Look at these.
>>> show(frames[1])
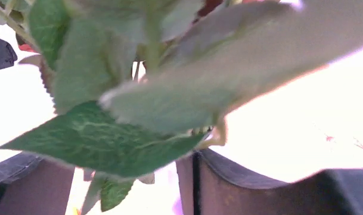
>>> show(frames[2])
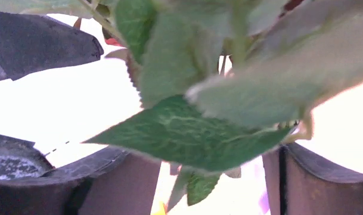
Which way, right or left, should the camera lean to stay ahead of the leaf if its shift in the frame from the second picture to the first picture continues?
Left
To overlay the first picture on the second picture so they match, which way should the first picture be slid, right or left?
Right
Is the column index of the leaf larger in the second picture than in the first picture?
Yes
